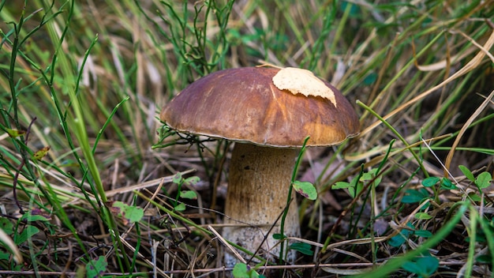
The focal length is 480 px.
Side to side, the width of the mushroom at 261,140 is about 11 cm.
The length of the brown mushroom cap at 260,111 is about 11 cm.
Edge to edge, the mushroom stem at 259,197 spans 5 cm.
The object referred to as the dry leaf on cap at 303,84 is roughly 4 cm long.
